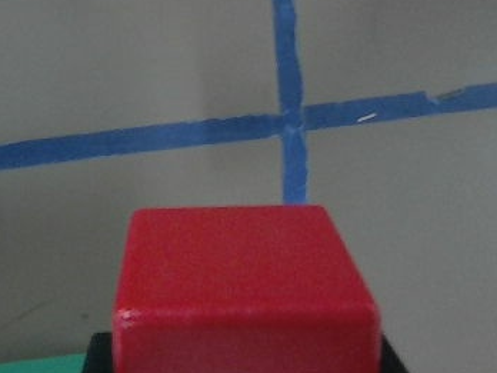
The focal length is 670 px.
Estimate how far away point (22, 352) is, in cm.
27.6
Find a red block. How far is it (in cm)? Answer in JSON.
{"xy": [247, 319], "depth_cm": 12.7}
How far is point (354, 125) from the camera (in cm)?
26.8
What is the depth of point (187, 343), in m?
0.127
